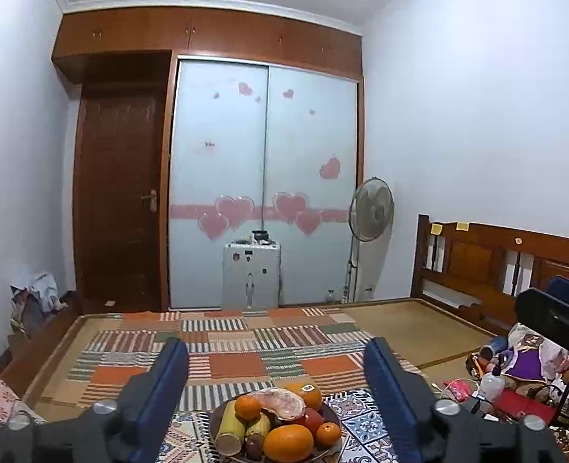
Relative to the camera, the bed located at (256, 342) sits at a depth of 47 inches.
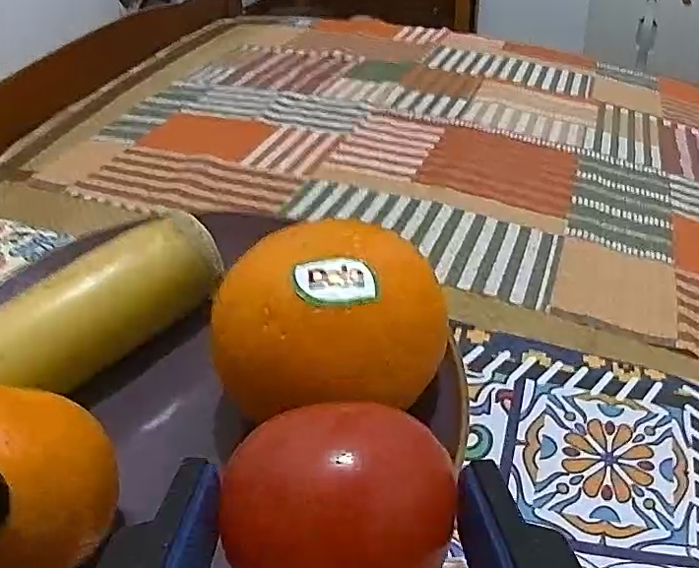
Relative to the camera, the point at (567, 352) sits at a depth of 9 inches.
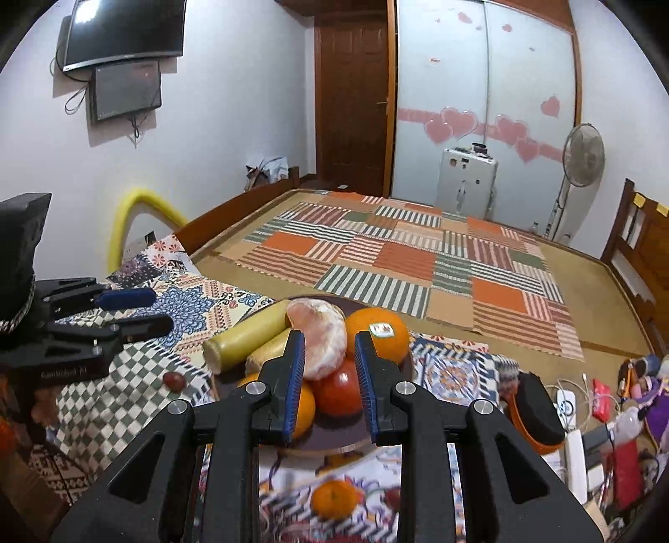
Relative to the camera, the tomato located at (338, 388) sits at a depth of 7 inches.
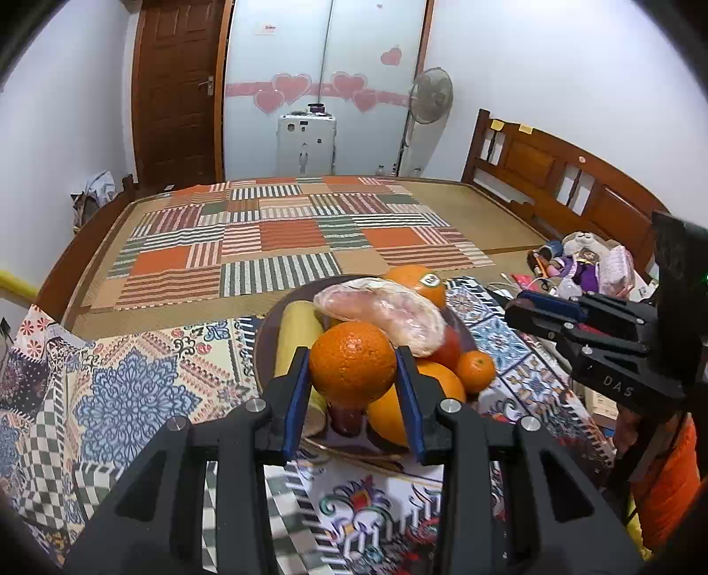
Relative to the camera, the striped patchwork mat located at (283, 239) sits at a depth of 29 inches.
